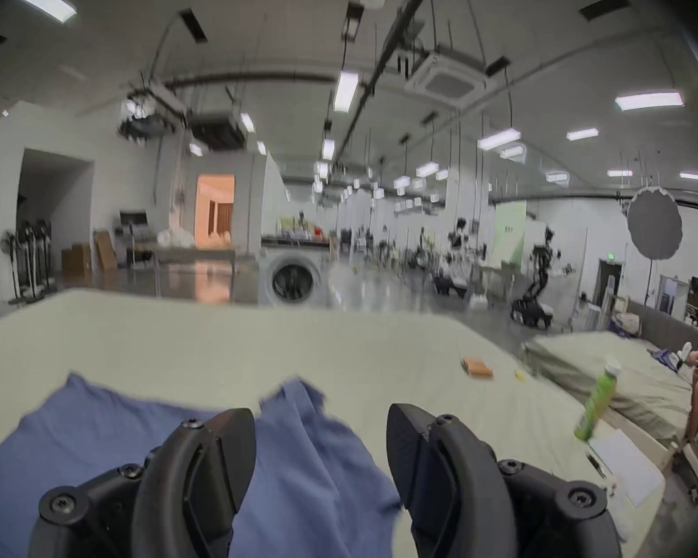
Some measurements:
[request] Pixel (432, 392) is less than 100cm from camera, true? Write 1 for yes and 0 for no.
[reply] 1
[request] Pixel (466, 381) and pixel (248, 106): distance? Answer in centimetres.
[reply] 934.4cm
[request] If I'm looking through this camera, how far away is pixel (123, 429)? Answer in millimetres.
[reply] 248mm
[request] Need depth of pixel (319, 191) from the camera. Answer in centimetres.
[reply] 813.8cm
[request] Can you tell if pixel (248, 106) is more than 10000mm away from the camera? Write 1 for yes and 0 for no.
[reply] 0
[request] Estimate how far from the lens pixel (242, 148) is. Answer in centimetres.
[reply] 612.1cm
